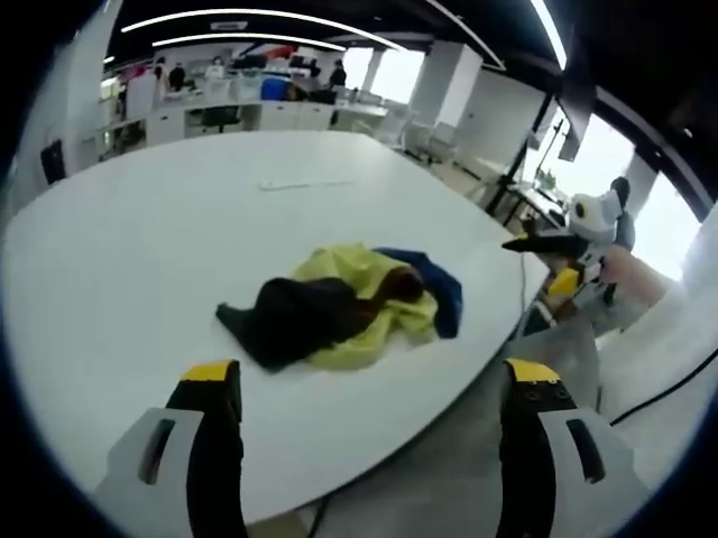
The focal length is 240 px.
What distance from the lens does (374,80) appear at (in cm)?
531.4

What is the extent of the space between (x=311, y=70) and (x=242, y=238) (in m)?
5.199

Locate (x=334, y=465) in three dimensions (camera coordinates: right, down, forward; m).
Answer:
(-0.035, 0.211, 0.179)

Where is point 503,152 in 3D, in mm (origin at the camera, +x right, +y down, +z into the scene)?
(2724, -2233, 3896)

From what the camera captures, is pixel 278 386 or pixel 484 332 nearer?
pixel 278 386

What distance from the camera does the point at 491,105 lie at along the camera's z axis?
3.681 metres

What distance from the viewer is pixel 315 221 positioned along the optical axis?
1.583 ft

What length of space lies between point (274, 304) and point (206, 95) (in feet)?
7.831

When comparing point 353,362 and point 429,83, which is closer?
point 353,362

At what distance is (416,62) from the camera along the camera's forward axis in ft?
14.035

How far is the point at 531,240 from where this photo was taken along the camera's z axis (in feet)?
0.915

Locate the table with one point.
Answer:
(123, 258)

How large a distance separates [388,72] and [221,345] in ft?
23.401

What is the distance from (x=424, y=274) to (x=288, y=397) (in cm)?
30.5

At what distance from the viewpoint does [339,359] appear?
0.871 ft

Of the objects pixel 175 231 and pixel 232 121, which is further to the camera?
pixel 232 121

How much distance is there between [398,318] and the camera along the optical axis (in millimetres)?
324

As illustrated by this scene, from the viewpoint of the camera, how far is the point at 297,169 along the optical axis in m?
0.653

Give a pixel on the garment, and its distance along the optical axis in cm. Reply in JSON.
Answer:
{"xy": [346, 305], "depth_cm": 26.6}
